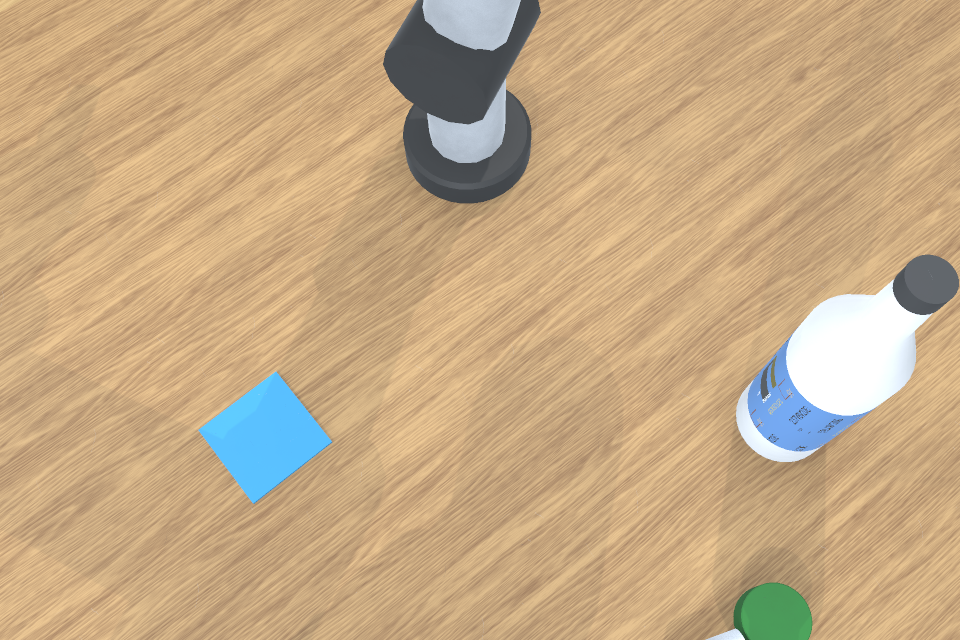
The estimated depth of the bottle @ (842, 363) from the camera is 0.62 m.
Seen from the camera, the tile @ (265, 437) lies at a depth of 0.82 m.
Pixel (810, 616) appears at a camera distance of 0.74 m.
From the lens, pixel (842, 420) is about 0.68 m away.
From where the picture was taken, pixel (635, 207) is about 0.89 m away.
